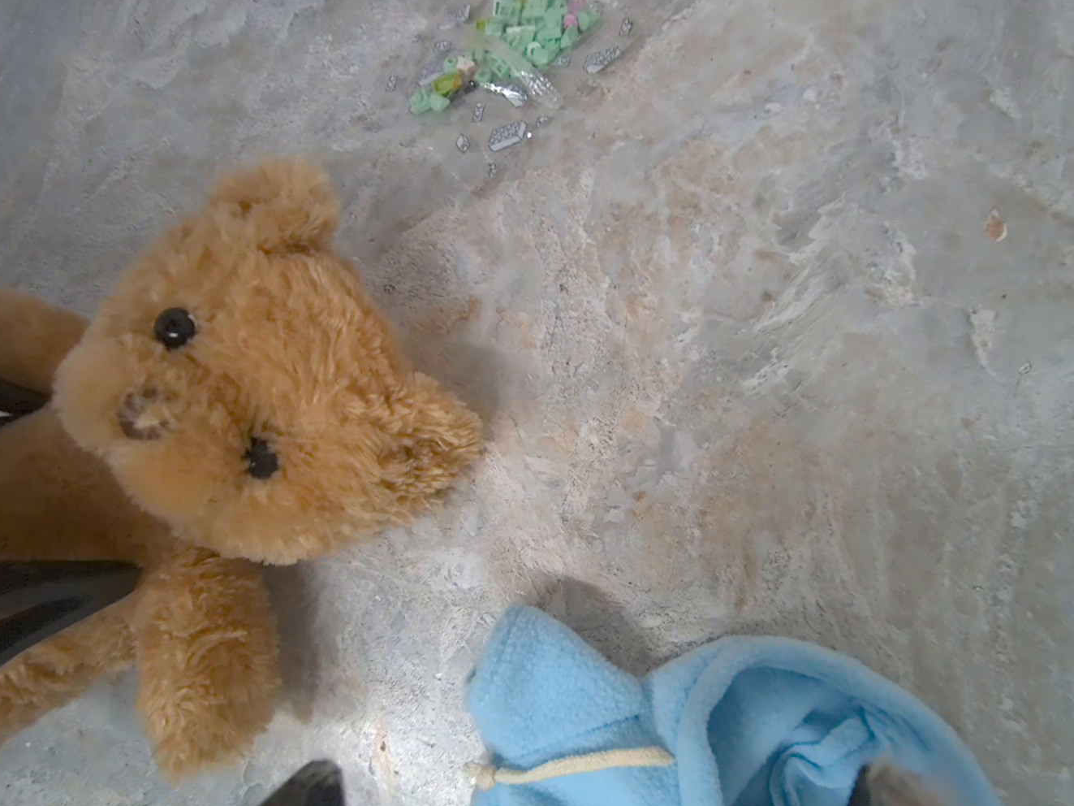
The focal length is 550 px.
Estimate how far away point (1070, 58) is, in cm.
21.8
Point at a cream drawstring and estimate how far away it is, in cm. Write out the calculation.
Pixel: (485, 775)
Edge pixels: (470, 777), (673, 757)
Size in pixels = √((673 - 470)² + (777 - 757)²) = 204 px
Real size ≈ 7.4 cm
Distance from the camera = focal length × real size / size in pixels = 550 × 7.4 / 204 = 20.0 cm
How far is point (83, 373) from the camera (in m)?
0.170
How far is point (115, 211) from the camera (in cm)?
32.6
